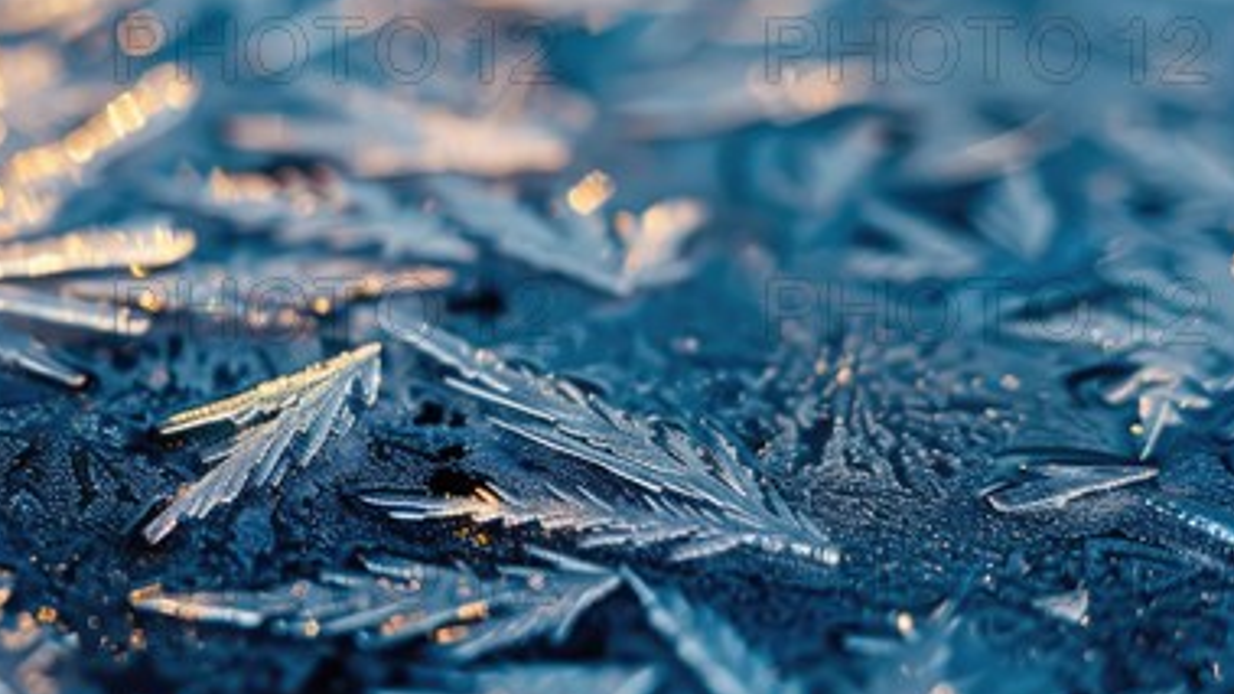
What's the overall length of the ice crystal located at [402, 604]?
1.5 centimetres.
Please report the distance between the lens and the ice crystal located at [402, 604].
[A] 28.8 centimetres
[B] 18.9 centimetres
[C] 12.4 centimetres
[D] 8.1 centimetres
[D] 8.1 centimetres
